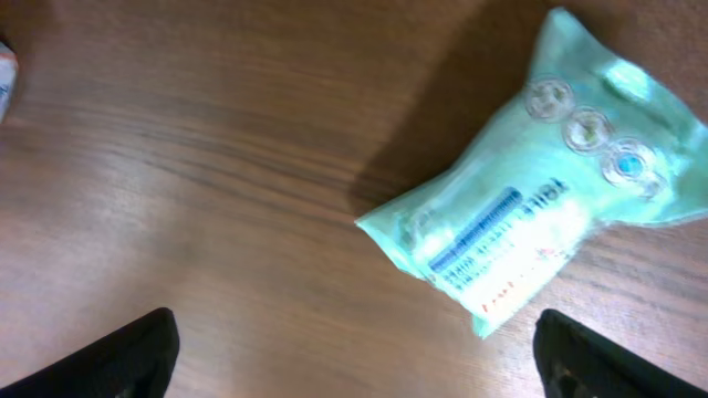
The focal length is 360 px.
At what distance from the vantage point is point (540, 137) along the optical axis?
115mm

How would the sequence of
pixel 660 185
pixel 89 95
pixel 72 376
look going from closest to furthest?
1. pixel 72 376
2. pixel 660 185
3. pixel 89 95

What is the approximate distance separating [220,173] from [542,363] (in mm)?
167

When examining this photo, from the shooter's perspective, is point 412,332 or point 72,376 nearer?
point 72,376

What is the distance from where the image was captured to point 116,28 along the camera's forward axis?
0.17 meters

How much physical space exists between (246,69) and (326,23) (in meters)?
0.04

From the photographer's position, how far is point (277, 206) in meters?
0.19

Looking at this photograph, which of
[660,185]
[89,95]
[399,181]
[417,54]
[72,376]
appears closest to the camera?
[72,376]

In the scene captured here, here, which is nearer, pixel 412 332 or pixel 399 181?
pixel 399 181

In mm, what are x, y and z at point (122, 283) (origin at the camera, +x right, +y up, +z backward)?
(-159, -60, -247)

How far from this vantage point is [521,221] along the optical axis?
11.8 centimetres

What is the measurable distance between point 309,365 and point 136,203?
0.15 meters

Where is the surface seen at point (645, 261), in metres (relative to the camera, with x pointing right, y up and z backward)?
(0.130, -0.028, -0.157)

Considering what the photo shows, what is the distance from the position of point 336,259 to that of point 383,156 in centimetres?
6.4

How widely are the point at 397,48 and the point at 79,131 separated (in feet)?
0.61

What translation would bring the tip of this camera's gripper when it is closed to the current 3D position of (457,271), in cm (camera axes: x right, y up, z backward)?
(3.8, 0.8, -3.4)

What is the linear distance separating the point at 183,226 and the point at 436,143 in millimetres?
154

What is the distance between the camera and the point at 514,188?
118 mm

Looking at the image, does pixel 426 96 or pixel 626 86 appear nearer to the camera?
pixel 626 86

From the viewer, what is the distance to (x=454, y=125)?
15.5cm

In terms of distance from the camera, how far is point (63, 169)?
0.22 m

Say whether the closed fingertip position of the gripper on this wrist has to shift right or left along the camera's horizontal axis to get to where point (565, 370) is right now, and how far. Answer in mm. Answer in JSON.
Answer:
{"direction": "right", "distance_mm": 46}

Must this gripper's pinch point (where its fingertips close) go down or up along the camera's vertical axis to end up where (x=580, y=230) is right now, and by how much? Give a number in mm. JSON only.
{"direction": "up", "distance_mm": 24}

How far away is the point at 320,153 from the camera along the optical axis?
0.17 metres

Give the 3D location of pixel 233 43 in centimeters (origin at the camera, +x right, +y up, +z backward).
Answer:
(-5.4, 7.1, -16.4)

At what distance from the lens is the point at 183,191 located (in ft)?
0.67

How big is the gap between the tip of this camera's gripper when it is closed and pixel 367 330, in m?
0.12
